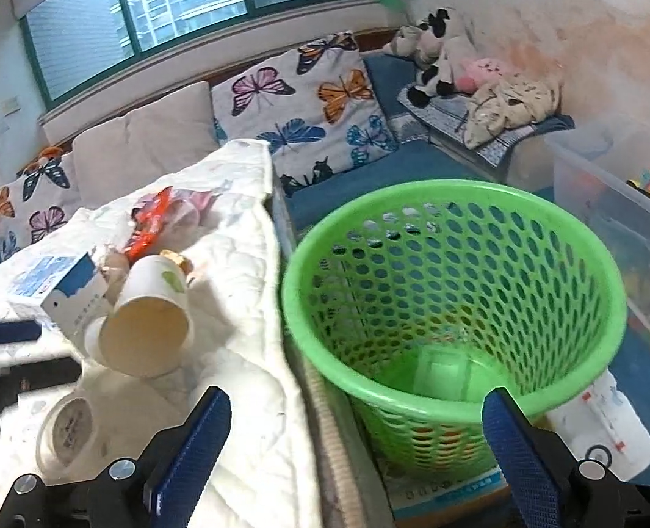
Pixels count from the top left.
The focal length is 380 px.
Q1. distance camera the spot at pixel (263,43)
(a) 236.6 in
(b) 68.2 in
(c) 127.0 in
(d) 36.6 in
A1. b

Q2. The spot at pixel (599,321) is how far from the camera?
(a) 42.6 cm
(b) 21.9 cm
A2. b

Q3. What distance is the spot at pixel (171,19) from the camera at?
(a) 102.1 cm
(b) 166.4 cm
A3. b

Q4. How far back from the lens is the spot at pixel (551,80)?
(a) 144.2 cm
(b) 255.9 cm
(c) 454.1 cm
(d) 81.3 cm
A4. d

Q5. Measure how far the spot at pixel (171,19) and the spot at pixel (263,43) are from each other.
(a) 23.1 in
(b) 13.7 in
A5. a

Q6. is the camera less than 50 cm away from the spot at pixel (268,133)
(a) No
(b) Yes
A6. a

